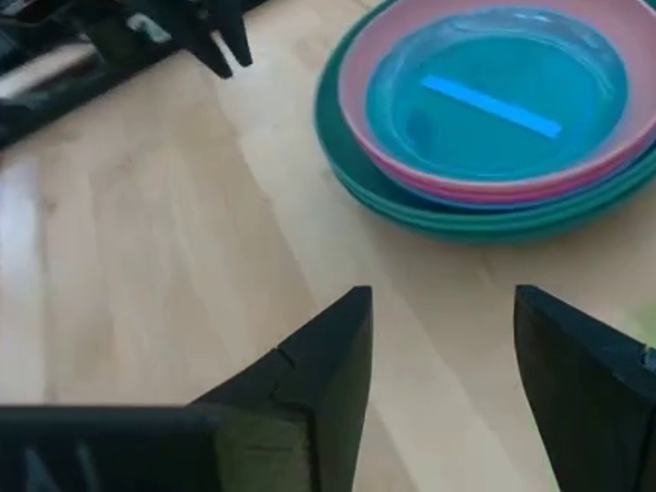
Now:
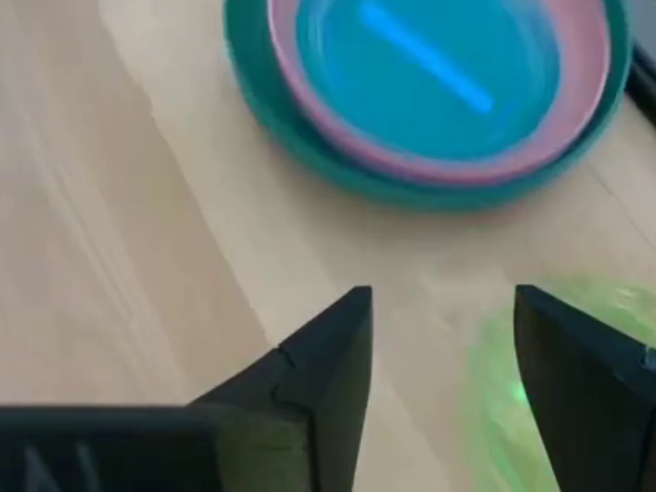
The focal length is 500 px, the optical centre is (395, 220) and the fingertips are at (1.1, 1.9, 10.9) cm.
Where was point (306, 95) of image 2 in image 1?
[373, 148]
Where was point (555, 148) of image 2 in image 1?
[635, 139]
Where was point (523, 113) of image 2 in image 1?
[597, 124]
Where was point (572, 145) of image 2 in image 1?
out of view
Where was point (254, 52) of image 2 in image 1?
[337, 137]
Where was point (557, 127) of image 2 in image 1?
[634, 122]
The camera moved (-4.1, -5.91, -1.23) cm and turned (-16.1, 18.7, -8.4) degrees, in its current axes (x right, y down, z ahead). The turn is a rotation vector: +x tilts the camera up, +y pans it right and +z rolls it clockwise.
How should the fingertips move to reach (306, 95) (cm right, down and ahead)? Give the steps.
Same point in image 1: (373, 148)
Lens distortion: small
With the camera's turn undone = (373, 148) rotated by (16.1, -18.7, 8.4) degrees = (215, -34)
Parallax in y = -34 - 95 = -129 px
Pixels from centre = -34 - 220 = -254 px
Depth = (focal length * move down - pixels from centre * move ahead) / parallax = (500 * (-5.91) - (-254) * (-1.23)) / (-129) = (-2955 - 312.42) / (-129) = -3267.42 / (-129) = 25.3 cm
Right of the camera = (x - centre x) * depth / focal length = (306 - 395) * 25.3 / 500 = -4.5 cm
Down from the camera = (y - centre y) * depth / focal length = (95 - 220) * 25.3 / 500 = -6.3 cm
Offset = (right, down, depth) - fingertips = (-4.5, -6.3, 25.3) - (1.1, 1.9, 10.9) = (-5.6, -8.2, 14.4) cm
Between the fingers? no
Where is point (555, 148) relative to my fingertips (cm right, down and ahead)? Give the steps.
Same point in image 1: (635, 139)
Lens distortion: small
With the camera's turn undone = (635, 139) rotated by (16.1, -18.7, 8.4) degrees = (485, 25)
Parallax in y = 25 - 148 = -123 px
Pixels from centre = 25 - 220 = -195 px
Depth = (focal length * move down - pixels from centre * move ahead) / parallax = (500 * (-5.91) - (-195) * (-1.23)) / (-123) = (-2955 - 239.85) / (-123) = -3194.85 / (-123) = 26.0 cm
Right of the camera = (x - centre x) * depth / focal length = (555 - 395) * 26.0 / 500 = 8.3 cm
Down from the camera = (y - centre y) * depth / focal length = (148 - 220) * 26.0 / 500 = -3.7 cm
Offset = (right, down, depth) - fingertips = (8.3, -3.7, 26.0) - (1.1, 1.9, 10.9) = (7.2, -5.6, 15.1) cm
Between the fingers? no
